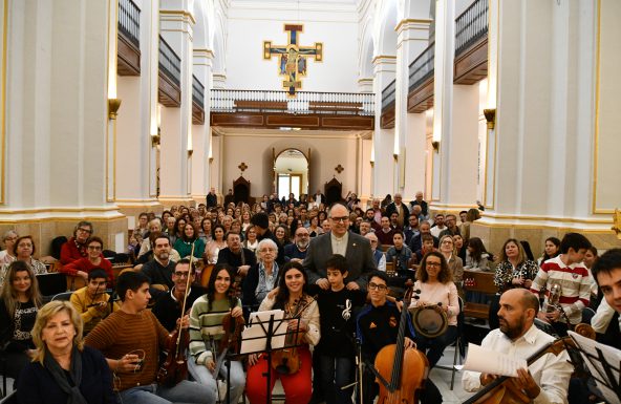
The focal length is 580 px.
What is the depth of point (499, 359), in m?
3.137
